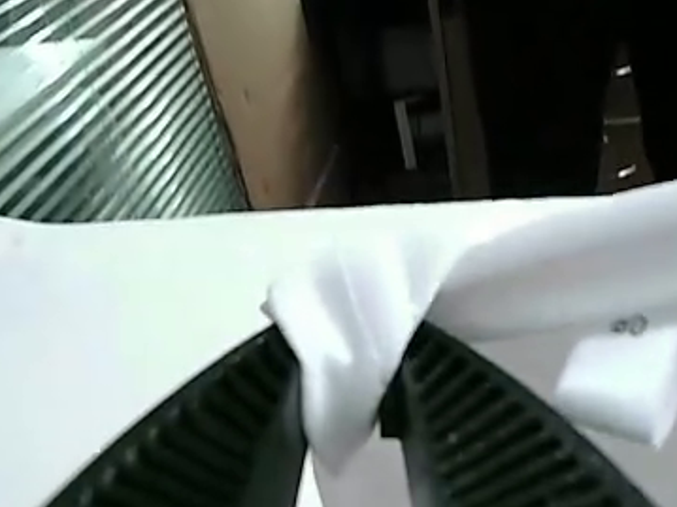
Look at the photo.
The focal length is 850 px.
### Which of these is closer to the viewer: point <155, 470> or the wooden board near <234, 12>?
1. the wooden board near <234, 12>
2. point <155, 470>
2. point <155, 470>

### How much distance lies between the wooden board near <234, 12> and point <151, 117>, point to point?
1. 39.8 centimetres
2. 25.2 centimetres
1. 39.8 centimetres

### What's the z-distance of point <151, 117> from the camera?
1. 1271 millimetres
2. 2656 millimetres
1. 1271 millimetres

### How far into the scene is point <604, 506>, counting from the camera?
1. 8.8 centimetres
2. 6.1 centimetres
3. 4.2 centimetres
1. 8.8 centimetres

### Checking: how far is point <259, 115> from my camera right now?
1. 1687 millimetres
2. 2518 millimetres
1. 1687 millimetres

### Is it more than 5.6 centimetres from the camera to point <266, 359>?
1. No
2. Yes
2. Yes

